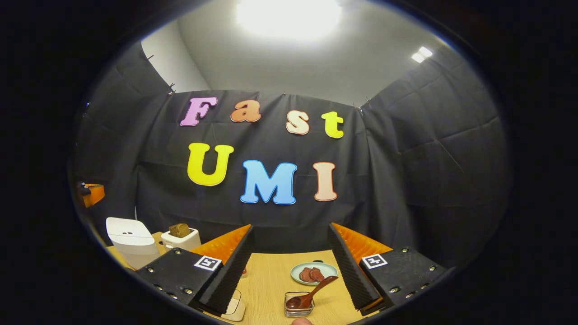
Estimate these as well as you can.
Q: Need depth of the surface at column 275, row 67 from the camera.
A: 194.2 cm
Q: Camera-to-surface at column 179, row 128 range?
A: 82.7 cm
Q: Depth to the surface at column 219, row 121, please.
A: 93.3 cm
Q: Of the surface at column 314, row 132 and the surface at column 324, row 215, which lies nearer to the camera?
A: The surface at column 324, row 215
Q: please estimate depth for the surface at column 292, row 175
A: 94.1 cm
Q: What's the z-distance of the surface at column 231, row 76 from the camera?
A: 216.1 cm
